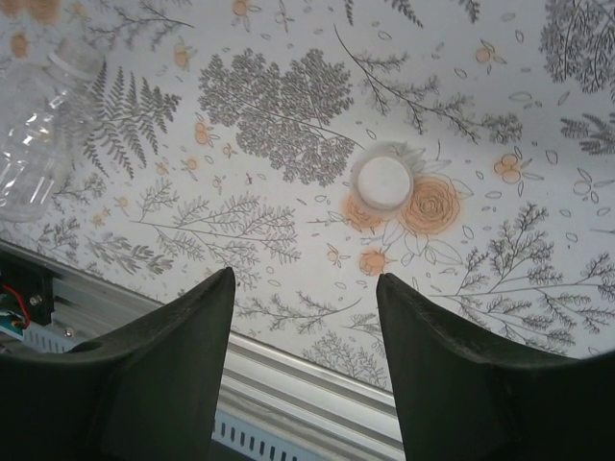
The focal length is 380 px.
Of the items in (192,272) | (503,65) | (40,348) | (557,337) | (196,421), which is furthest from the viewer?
(40,348)

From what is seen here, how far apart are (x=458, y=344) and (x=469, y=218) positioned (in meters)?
0.180

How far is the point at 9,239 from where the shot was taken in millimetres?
426

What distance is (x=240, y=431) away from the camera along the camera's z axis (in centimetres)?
36.6

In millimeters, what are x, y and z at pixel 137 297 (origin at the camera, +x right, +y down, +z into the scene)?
(-170, 68, 372)

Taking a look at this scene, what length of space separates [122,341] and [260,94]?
227mm

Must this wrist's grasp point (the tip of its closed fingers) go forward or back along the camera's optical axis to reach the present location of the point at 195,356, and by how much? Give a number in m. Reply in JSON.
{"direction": "back", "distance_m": 0.051}

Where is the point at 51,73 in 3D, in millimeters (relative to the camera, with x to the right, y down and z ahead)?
(-232, -140, 337)

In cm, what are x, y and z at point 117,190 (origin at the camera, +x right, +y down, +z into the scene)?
(-17.6, -3.5, 34.5)

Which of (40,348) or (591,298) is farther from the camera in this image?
(40,348)

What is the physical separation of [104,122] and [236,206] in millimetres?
148

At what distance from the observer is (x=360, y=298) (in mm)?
281

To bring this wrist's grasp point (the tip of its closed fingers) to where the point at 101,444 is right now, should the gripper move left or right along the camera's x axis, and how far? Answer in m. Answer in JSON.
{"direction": "left", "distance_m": 0.032}

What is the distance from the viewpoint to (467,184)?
23.5 cm

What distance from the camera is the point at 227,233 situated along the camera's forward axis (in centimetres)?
31.2

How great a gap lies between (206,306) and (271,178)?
0.611 feet

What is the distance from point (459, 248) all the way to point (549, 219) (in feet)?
0.175

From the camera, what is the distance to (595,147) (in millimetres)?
206

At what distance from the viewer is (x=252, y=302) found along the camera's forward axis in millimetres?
320

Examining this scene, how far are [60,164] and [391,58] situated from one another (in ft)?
1.021

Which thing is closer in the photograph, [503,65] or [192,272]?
[503,65]

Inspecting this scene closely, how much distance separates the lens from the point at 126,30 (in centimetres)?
29.8

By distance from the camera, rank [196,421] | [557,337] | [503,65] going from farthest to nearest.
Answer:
1. [557,337]
2. [503,65]
3. [196,421]

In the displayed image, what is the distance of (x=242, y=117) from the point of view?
0.918 feet

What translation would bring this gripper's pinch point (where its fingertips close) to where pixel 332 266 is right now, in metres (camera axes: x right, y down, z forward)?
(0.019, 0.009, 0.134)

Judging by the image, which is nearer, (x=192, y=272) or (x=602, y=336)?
(x=602, y=336)

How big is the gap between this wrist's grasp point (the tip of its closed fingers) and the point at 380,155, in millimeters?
131
